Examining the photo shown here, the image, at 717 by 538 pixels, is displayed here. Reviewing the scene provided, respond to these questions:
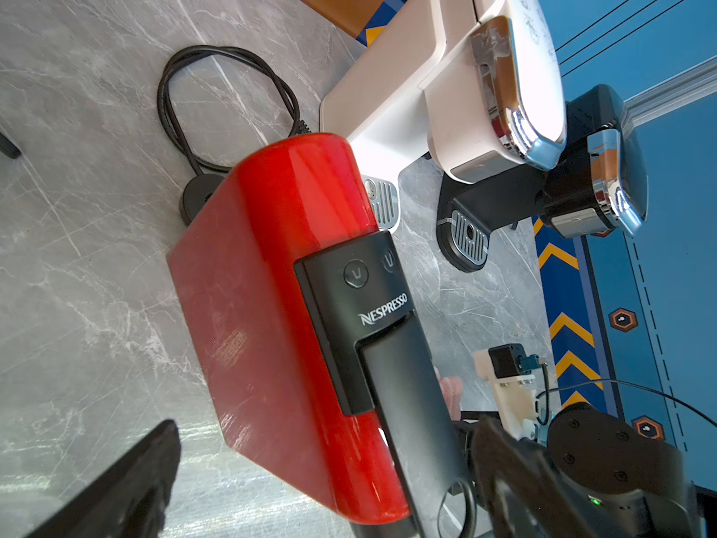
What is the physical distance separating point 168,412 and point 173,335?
0.060 m

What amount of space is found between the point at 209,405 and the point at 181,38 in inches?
14.31

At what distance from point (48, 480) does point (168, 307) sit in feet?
0.436

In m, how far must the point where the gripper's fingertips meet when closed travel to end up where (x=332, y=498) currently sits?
0.084

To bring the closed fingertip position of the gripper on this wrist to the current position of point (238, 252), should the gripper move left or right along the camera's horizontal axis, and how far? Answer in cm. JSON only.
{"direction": "left", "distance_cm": 6.0}

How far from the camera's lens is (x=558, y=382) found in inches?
30.02

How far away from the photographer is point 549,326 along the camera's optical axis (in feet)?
2.603

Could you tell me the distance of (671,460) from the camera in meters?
0.223

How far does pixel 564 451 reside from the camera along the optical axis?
0.251 meters

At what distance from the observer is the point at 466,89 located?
26.3cm

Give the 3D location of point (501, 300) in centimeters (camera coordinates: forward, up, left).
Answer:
(61.3, -5.6, -27.1)

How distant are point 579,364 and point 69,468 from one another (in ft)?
2.920

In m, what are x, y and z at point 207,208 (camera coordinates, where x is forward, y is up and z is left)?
(0.179, 0.035, 0.095)

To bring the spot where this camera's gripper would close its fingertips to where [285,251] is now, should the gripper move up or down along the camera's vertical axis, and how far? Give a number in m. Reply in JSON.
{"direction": "up", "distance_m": 0.057}

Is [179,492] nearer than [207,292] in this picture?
No

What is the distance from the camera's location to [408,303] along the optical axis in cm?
16.2

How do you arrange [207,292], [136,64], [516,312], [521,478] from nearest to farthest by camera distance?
[521,478] → [207,292] → [136,64] → [516,312]

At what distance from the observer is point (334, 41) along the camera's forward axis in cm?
46.7

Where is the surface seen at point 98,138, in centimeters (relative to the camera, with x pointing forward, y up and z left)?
(24.6, 10.9, 23.3)

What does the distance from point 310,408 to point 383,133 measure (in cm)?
29.5

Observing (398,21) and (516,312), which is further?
(516,312)

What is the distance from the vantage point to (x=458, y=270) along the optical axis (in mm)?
546

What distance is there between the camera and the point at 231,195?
155 mm

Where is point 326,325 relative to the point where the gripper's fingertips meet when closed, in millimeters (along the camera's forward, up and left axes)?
(43, 25, 6)

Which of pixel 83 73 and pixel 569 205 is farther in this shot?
pixel 569 205

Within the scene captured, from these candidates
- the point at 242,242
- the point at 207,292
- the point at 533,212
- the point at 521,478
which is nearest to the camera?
the point at 521,478

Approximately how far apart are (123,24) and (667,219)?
3.108ft
